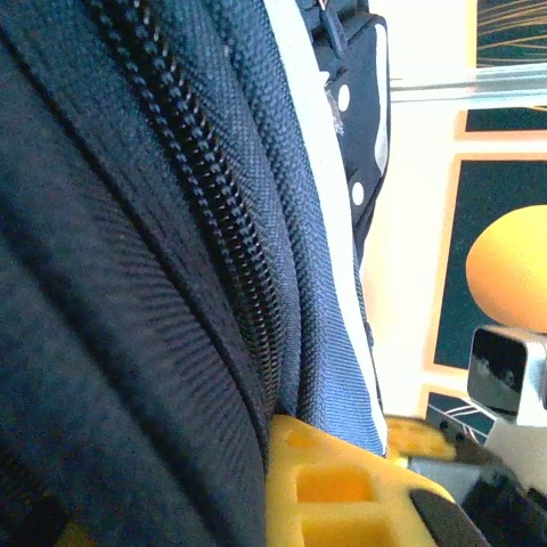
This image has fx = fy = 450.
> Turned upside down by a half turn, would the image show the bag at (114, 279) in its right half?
Yes.
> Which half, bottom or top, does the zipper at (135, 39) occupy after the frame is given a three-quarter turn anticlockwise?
Top.
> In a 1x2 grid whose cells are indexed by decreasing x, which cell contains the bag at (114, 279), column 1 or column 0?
Column 1.
